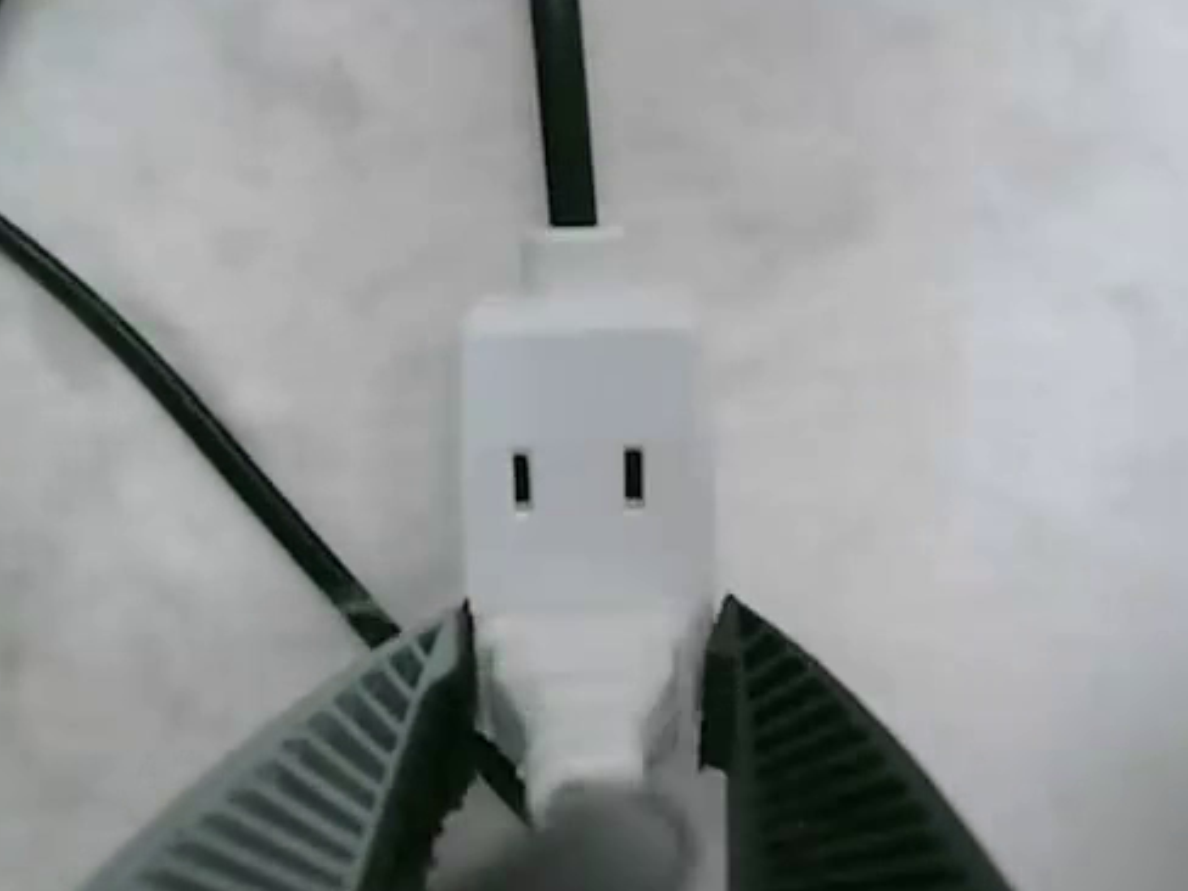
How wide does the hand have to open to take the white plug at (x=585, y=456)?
1.0 in
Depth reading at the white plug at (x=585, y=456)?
4.6 in
